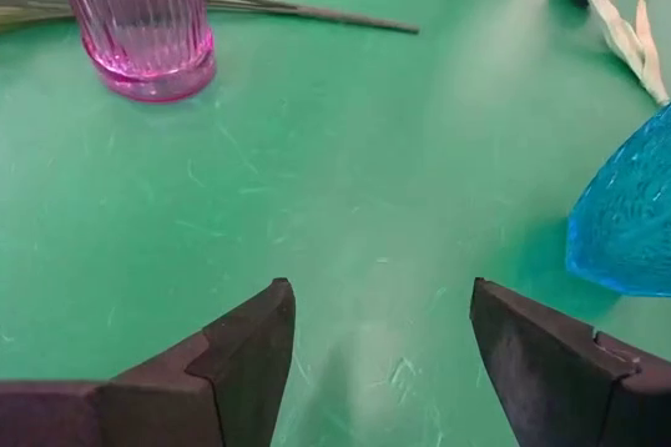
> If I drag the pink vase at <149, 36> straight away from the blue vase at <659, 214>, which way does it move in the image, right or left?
Left
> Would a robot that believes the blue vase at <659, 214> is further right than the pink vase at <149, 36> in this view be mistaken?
No
